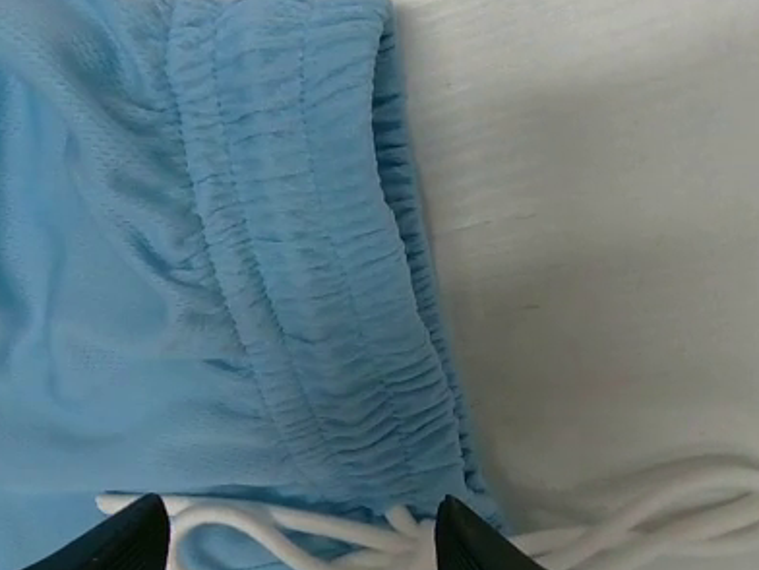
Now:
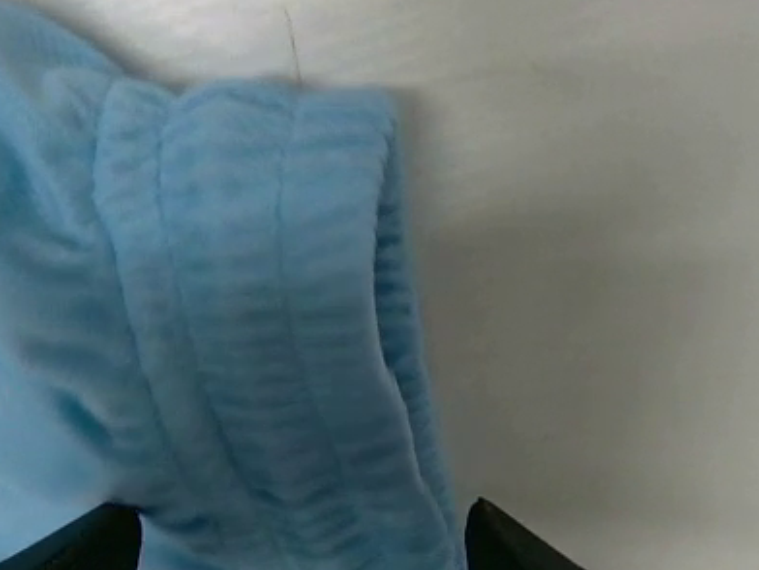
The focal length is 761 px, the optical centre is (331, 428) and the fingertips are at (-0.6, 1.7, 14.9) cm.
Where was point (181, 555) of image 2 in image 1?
[224, 394]
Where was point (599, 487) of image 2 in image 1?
[578, 349]
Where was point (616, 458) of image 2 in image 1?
[591, 321]
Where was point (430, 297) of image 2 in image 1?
[427, 173]
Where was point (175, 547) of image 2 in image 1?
[219, 386]
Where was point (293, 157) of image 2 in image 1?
[312, 32]
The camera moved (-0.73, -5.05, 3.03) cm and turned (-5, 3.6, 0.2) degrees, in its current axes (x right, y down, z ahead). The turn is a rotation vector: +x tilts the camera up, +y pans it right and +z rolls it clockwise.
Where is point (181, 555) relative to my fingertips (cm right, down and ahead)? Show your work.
Same point in image 1: (224, 394)
Lens distortion: small
Without the rotation = (224, 394) rotated by (5, -3.6, -0.2) degrees = (173, 327)
Shift in y = 327 - 555 = -228 px
Pixels from centre = 327 - 428 = -101 px
Depth = (focal length * move down - pixels from centre * move ahead) / shift = (761 * (-5.05) - (-101) * 3.03) / (-228) = (-3843.05 - (-306.03)) / (-228) = -3537.02 / (-228) = 15.5 cm
Right of the camera = (x - centre x) * depth / focal length = (181 - 331) * 15.5 / 761 = -3.1 cm
Down from the camera = (y - centre y) * depth / focal length = (555 - 428) * 15.5 / 761 = 2.6 cm
Offset = (right, down, depth) - fingertips = (-3.1, 2.6, 15.5) - (-0.6, 1.7, 14.9) = (-2.5, 0.9, 0.6) cm
Would the fingertips close on that exact spot? maybe
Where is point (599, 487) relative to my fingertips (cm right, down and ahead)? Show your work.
Same point in image 1: (578, 349)
Lens distortion: small
Without the rotation = (578, 349) rotated by (5, -3.6, -0.2) degrees = (529, 282)
Shift in y = 282 - 487 = -205 px
Pixels from centre = 282 - 428 = -146 px
Depth = (focal length * move down - pixels from centre * move ahead) / shift = (761 * (-5.05) - (-146) * 3.03) / (-205) = (-3843.05 - (-442.38)) / (-205) = -3400.67 / (-205) = 16.6 cm
Right of the camera = (x - centre x) * depth / focal length = (599 - 331) * 16.6 / 761 = 5.8 cm
Down from the camera = (y - centre y) * depth / focal length = (487 - 428) * 16.6 / 761 = 1.3 cm
Offset = (right, down, depth) - fingertips = (5.8, 1.3, 16.6) - (-0.6, 1.7, 14.9) = (6.4, -0.4, 1.7) cm
Would the fingertips close on that exact spot? no
